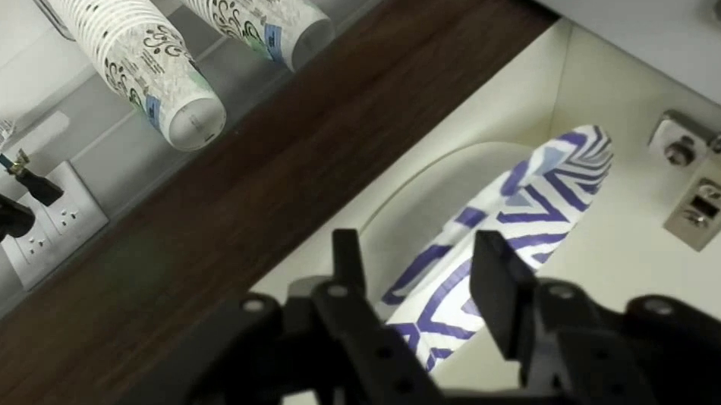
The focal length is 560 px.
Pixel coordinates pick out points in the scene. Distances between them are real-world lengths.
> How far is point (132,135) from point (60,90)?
5.9 inches.
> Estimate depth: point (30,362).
7.0 inches.
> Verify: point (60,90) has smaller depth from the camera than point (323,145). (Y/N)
N.
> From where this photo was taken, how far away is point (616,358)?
3.9 inches.
